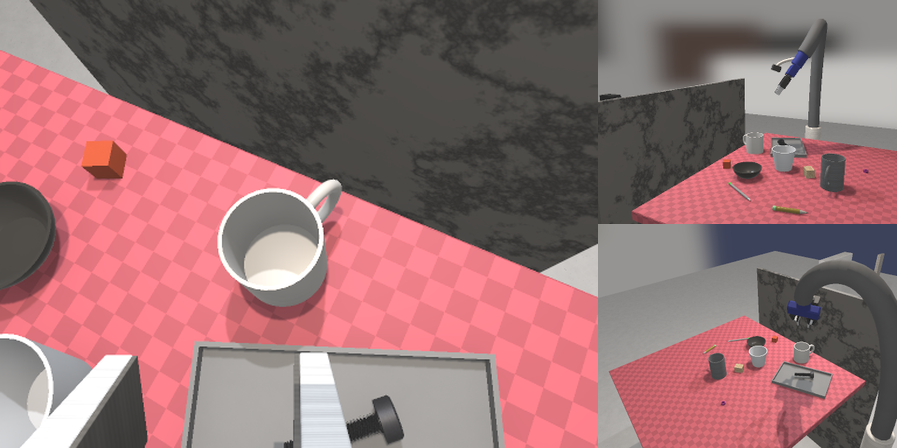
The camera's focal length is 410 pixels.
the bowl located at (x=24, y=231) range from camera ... 397 mm
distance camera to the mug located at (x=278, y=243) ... 367 mm
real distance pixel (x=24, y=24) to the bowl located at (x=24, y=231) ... 1891 mm
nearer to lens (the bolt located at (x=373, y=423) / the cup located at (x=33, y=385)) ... the bolt
